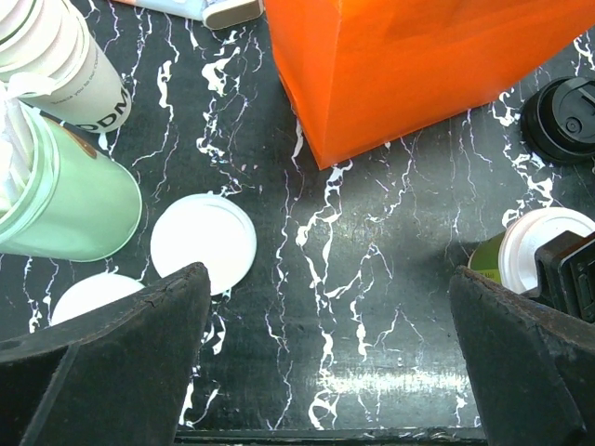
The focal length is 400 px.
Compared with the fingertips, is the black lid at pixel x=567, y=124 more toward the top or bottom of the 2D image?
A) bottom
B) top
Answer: B
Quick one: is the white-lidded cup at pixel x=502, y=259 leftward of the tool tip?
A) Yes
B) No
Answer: B
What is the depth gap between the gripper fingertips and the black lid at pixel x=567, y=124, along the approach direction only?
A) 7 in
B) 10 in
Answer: B
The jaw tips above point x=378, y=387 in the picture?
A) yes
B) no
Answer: A
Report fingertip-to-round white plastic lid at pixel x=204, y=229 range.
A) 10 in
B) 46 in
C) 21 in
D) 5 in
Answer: A
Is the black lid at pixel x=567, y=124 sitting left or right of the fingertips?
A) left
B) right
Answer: B
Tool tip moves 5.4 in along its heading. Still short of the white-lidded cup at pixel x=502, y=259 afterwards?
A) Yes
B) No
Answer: B
